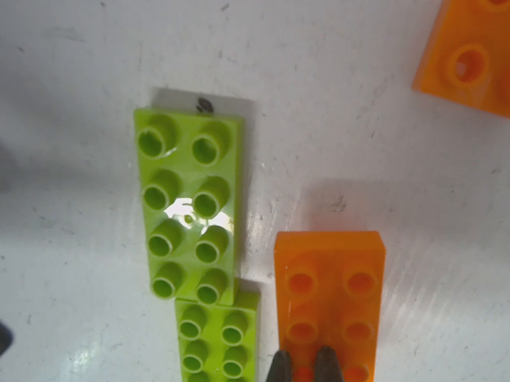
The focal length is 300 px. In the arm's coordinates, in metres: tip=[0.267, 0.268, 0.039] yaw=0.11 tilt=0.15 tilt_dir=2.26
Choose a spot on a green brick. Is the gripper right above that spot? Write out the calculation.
Green brick: pixel (218, 356)
Spot straight below the gripper: (289, 358)
Error right in the image: about -0.027 m
Error up in the image: about -0.018 m
Image right, in the arm's axes = (cos(yaw), sin(yaw)) = (cos(0.11), sin(0.11)) = (0.994, 0.110)
Image up, in the arm's axes = (-sin(yaw), cos(yaw)) = (-0.110, 0.994)
Move = error right * image right + error up * image up = -0.027 * (0.994, 0.110) + (-0.018) * (-0.110, 0.994) = (-0.025, -0.021) m
Target = tip + move = (0.267, 0.268) + (-0.025, -0.021) = (0.242, 0.247) m
Distance to move = sqrt((-0.025)^2 + (-0.021)^2) = 0.033 m
Lined up (within 0.02 m)? 0.033 >= 0.02, so no
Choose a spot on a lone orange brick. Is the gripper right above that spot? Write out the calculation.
Lone orange brick: pixel (331, 296)
Spot straight below the gripper: (289, 358)
Error right in the image: about 0.012 m
Error up in the image: about 0.024 m
Image right, in the arm's axes = (cos(yaw), sin(yaw)) = (cos(0.11), sin(0.11)) = (0.994, 0.110)
Image up, in the arm's axes = (-sin(yaw), cos(yaw)) = (-0.110, 0.994)
Move = error right * image right + error up * image up = 0.012 * (0.994, 0.110) + 0.024 * (-0.110, 0.994) = (0.009, 0.025) m
Target = tip + move = (0.267, 0.268) + (0.009, 0.025) = (0.276, 0.293) m
Distance to move = sqrt(0.009^2 + 0.025^2) = 0.027 m
Lined up (within 0.02 m)? 0.027 >= 0.02, so no
